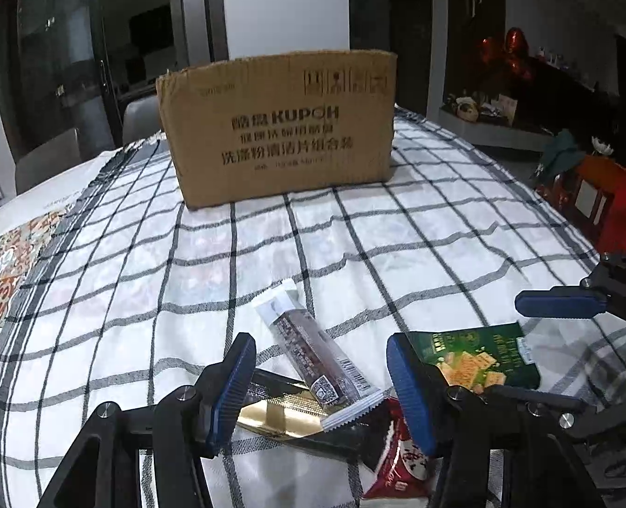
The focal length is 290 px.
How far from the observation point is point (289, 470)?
11.2 cm

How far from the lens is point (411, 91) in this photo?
8.476 ft

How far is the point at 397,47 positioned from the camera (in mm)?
2545

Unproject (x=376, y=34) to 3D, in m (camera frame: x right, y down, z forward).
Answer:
(0.738, -2.691, 2.653)

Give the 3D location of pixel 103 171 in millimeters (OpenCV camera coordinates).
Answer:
(-446, -180, 471)

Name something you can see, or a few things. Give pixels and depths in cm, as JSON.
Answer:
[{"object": "black-and-white checked cloth", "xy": [418, 238], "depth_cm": 24.2}, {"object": "black-and-gold packet", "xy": [287, 414], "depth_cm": 12.6}, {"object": "cardboard box", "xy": [278, 127], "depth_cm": 25.3}, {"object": "red packet", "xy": [399, 466], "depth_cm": 9.7}]

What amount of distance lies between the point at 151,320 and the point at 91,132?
1.764 metres

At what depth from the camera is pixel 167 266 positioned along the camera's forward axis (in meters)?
0.229

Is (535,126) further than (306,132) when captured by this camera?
Yes

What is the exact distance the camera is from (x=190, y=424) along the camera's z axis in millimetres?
65

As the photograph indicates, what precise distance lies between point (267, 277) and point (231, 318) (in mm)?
44

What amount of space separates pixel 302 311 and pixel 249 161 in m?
0.172

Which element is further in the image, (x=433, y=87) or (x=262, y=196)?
(x=433, y=87)

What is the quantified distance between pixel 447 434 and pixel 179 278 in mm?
219

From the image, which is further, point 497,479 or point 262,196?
point 262,196

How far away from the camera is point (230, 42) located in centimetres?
104.5

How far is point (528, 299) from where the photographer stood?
0.420 ft

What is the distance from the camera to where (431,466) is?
3.78 inches
